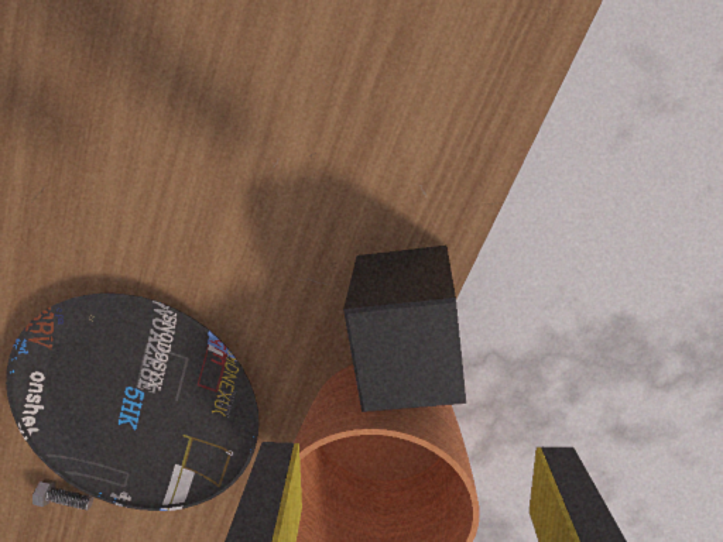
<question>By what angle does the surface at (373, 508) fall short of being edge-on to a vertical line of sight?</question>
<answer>~7 deg</answer>
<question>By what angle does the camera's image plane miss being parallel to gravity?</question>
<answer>~68 deg</answer>
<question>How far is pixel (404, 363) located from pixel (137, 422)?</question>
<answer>~0.17m</answer>
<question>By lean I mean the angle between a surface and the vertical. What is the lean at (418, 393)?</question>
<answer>~90 deg</answer>
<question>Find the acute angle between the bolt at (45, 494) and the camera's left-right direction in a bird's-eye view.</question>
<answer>~13 deg</answer>
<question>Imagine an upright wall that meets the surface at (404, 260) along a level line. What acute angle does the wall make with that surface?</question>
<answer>~0 deg</answer>
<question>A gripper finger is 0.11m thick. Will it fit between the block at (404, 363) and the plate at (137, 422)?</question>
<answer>no</answer>
